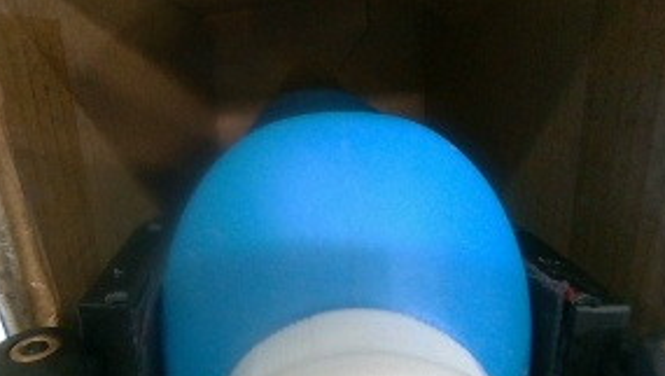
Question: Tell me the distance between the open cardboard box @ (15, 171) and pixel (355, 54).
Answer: 16 cm.

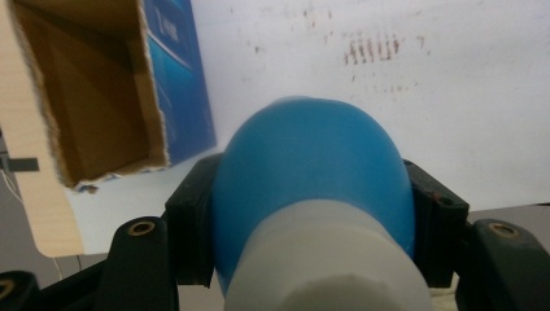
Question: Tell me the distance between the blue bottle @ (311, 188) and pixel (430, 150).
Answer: 37 cm.

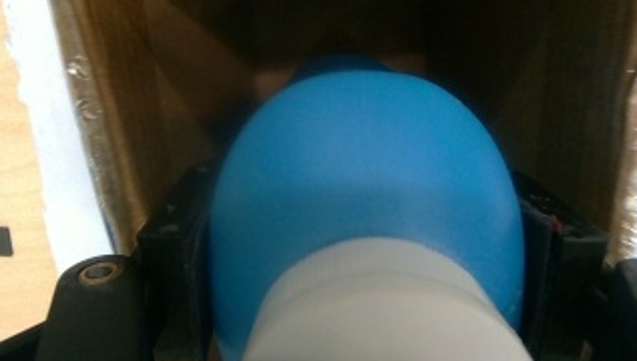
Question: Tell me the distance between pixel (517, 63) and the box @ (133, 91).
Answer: 10 cm.

